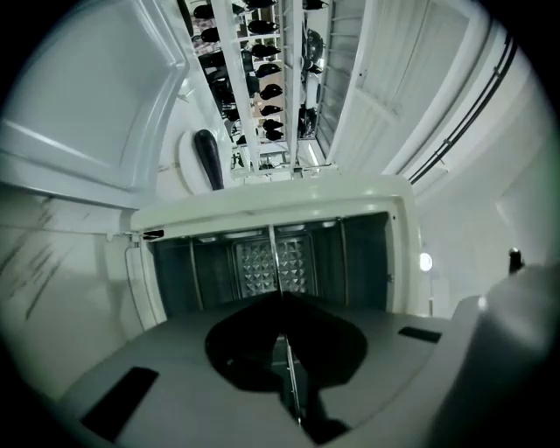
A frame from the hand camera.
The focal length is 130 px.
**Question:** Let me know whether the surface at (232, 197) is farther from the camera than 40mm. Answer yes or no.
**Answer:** yes

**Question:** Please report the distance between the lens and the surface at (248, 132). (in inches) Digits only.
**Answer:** 40.7

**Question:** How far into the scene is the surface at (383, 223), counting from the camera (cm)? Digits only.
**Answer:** 10.0

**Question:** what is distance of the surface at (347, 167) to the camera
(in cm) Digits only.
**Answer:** 269.9

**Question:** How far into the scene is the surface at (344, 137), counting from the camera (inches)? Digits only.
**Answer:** 99.7

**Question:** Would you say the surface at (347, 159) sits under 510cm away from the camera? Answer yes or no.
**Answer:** yes

